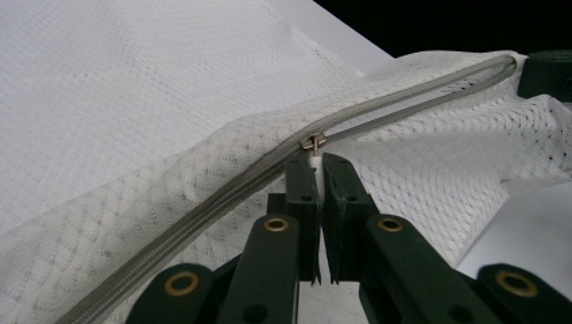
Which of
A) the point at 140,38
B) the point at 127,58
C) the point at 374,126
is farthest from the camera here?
the point at 140,38

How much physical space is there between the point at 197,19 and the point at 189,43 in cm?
5.8

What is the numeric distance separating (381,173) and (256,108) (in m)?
0.113

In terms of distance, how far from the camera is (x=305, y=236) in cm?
7.9

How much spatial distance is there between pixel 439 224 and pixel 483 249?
3.8cm

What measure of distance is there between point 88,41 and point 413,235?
288 millimetres

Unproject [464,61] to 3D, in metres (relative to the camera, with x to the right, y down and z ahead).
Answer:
(0.089, -0.050, 0.145)

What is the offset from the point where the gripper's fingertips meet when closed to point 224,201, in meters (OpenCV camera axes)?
(-0.035, 0.009, 0.006)

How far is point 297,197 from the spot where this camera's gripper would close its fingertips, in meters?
0.035

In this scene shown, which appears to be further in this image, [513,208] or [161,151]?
[513,208]

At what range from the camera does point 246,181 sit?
4.65 inches

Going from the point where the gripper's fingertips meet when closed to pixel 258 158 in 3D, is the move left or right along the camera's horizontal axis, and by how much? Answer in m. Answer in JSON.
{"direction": "left", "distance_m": 0.020}

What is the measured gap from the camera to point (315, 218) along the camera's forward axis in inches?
3.08

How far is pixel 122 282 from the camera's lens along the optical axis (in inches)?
3.97

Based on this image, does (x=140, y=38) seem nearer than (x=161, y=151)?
No

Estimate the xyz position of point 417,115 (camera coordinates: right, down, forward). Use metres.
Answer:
(0.069, -0.025, 0.154)

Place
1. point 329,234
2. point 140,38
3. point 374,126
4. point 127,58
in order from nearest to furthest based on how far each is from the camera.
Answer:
point 329,234 < point 374,126 < point 127,58 < point 140,38

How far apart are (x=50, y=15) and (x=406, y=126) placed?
0.308 m

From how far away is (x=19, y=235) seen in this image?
114mm

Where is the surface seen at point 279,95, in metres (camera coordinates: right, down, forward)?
(-0.006, -0.059, 0.258)

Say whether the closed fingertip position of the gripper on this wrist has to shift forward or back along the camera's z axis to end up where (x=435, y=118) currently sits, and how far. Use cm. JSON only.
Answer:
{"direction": "forward", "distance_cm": 4.3}

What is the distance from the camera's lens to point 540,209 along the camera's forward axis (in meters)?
0.236

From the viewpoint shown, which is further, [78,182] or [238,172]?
[78,182]

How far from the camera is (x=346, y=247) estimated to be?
7.6 cm

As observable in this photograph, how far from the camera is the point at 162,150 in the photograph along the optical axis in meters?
0.182

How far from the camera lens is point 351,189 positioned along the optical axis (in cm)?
8.1

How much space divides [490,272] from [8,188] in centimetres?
19.6
